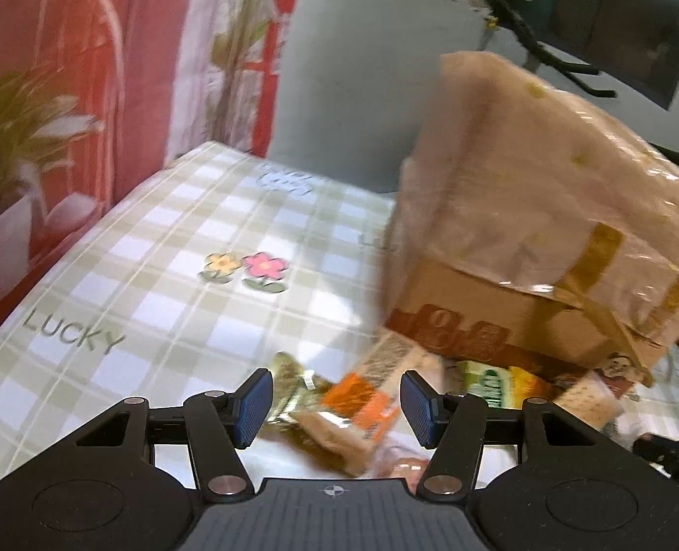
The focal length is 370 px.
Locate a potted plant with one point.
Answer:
(4, 156)

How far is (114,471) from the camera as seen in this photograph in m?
0.06

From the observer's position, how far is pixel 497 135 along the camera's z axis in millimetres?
184

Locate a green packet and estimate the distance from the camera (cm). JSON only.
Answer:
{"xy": [489, 383], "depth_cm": 26.2}

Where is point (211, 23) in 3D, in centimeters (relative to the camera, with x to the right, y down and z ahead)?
(-18.4, -37.0, 41.8)

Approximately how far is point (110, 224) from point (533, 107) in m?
0.38

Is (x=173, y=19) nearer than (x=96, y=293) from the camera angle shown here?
No

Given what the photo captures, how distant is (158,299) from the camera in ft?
0.88

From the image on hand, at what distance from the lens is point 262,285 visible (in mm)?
313

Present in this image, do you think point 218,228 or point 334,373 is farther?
point 218,228

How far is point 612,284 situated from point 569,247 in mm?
57

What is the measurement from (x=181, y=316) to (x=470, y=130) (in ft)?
0.79

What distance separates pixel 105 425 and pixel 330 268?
0.29 metres

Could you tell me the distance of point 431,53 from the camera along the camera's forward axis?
4.229 feet

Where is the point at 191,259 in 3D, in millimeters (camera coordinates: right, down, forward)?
(-133, -16, 313)

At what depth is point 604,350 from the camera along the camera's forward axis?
260mm

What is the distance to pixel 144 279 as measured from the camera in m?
0.28

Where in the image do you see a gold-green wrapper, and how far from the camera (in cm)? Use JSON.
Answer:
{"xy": [293, 386], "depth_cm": 22.6}

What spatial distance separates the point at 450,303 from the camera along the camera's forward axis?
260mm

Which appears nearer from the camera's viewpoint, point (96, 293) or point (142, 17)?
point (96, 293)

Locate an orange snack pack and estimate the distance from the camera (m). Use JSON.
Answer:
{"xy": [367, 405], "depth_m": 0.210}
